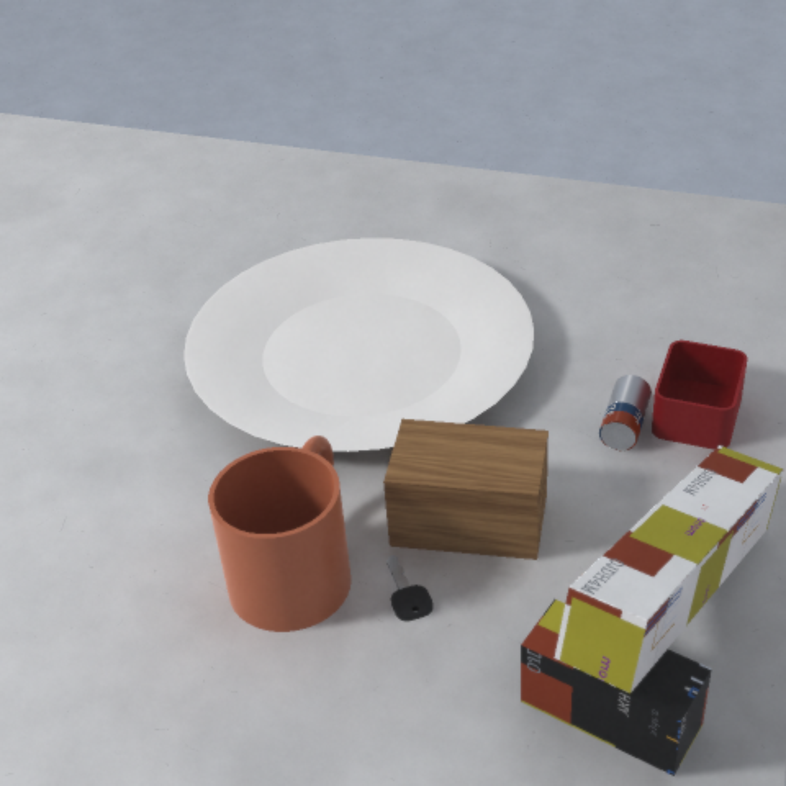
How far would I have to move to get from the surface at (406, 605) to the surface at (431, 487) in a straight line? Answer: About 70 mm.
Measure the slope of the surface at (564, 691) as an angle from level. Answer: About 90 deg.
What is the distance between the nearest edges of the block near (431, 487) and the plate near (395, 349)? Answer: About 14 mm.
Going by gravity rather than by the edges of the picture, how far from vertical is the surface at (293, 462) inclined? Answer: About 0 deg.
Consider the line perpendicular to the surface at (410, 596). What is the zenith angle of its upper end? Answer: About 0 deg.
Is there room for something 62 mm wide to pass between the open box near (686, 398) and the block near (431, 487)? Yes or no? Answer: Yes.
